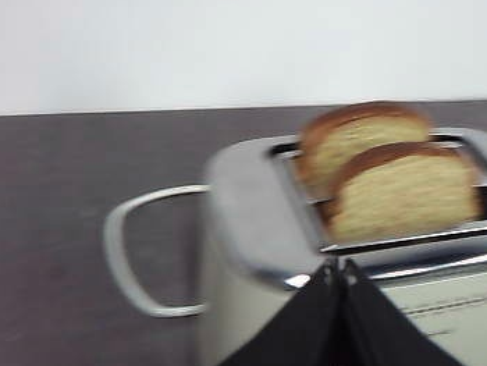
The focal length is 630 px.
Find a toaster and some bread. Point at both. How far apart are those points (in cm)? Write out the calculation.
Toaster: at (477, 283), depth ≈ 39.0 cm
Bread: at (398, 189), depth ≈ 38.7 cm
Gap across the image ≈ 7.6 cm
Depth gap = 39.0 - 38.7 = 0.3 cm
Distance = sqrt(gap across the image^2 + depth gap^2) = sqrt(7.6^2 + 0.3^2) = 7.6 cm
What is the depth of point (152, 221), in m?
0.635
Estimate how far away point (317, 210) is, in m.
0.398
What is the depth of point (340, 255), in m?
0.370
